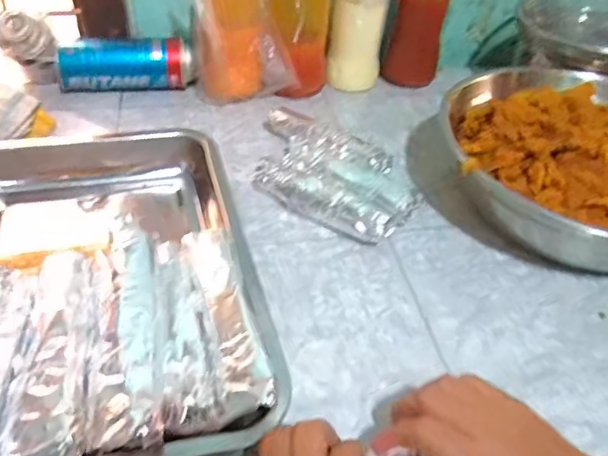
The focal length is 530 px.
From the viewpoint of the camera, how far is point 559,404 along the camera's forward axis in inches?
16.38

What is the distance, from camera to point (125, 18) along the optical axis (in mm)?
690

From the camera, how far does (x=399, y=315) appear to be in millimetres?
462

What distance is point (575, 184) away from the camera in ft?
1.59

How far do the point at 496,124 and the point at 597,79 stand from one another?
178mm

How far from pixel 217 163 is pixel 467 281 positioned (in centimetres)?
25.9

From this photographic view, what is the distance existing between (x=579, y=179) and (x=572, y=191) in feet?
0.04

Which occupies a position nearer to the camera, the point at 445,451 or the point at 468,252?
the point at 445,451

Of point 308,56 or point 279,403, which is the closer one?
point 279,403

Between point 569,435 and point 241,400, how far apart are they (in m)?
0.24

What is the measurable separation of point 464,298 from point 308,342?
0.485 ft

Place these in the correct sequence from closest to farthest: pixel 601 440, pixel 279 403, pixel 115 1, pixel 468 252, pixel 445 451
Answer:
1. pixel 445 451
2. pixel 279 403
3. pixel 601 440
4. pixel 468 252
5. pixel 115 1

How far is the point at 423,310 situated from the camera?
0.47 metres

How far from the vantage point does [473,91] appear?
0.56 m

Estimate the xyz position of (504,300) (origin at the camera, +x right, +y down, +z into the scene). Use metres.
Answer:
(0.176, 0.063, 0.489)

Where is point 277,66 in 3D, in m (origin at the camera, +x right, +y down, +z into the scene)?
(-0.034, -0.205, 0.667)

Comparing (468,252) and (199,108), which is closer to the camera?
(468,252)

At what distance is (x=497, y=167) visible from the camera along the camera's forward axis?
0.51 metres

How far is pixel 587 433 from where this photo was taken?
40.2 centimetres

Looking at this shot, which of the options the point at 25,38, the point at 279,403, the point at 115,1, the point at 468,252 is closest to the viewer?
the point at 279,403

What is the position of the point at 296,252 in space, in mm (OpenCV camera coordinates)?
(-7, 23, 508)

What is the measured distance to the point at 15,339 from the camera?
35.7cm

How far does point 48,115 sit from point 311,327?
43.1cm
